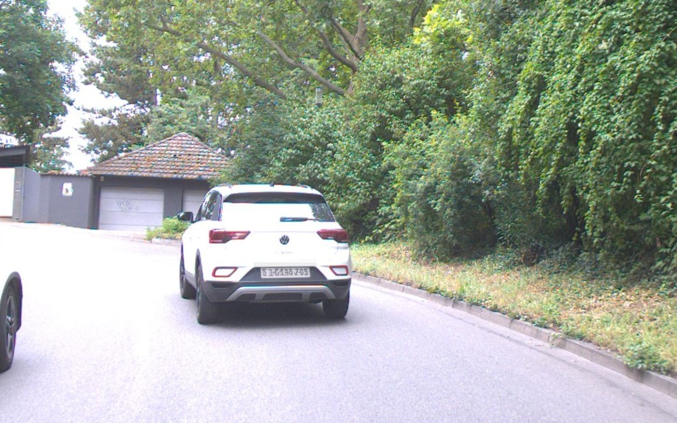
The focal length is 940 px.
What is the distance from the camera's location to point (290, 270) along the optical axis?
10129mm

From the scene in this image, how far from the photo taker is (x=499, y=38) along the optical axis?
13.8m

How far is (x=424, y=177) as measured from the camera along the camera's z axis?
19.1m

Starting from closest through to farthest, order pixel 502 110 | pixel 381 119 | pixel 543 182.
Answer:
pixel 543 182 → pixel 502 110 → pixel 381 119

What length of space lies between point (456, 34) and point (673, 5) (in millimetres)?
7990

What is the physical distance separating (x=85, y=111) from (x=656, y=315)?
1772 inches

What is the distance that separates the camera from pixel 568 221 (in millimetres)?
14064

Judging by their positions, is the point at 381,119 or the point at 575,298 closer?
the point at 575,298

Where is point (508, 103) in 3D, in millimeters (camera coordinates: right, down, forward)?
(2407, -1457, 13125)

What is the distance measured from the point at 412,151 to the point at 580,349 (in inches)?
424

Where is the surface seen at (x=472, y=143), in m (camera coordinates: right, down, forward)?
(1.97, -0.95, 13.62)

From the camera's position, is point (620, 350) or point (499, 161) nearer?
point (620, 350)

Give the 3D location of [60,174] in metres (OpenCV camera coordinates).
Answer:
(-10.81, -1.38, 37.60)

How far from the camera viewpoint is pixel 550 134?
1158cm

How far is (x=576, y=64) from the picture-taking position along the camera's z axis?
1099 centimetres

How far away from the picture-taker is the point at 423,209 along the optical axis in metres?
16.6

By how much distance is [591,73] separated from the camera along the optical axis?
420 inches

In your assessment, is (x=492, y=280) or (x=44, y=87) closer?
(x=492, y=280)

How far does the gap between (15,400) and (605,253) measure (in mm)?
7259

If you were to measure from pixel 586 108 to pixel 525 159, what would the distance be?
2.14 metres

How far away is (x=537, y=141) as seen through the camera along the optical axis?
39.0ft

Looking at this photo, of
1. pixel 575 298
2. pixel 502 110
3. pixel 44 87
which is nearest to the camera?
pixel 575 298

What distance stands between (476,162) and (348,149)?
227 inches
